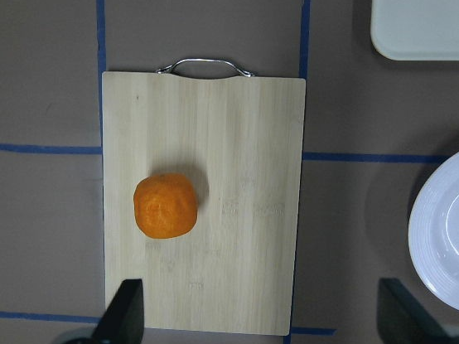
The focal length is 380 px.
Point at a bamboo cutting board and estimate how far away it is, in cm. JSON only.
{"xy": [229, 133], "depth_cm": 46.3}
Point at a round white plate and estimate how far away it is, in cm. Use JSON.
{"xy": [449, 234], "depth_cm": 46.7}
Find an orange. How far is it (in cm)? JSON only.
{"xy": [165, 201], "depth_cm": 40.9}
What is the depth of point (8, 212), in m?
0.507
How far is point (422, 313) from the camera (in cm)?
11.8
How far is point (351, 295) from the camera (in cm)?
49.9
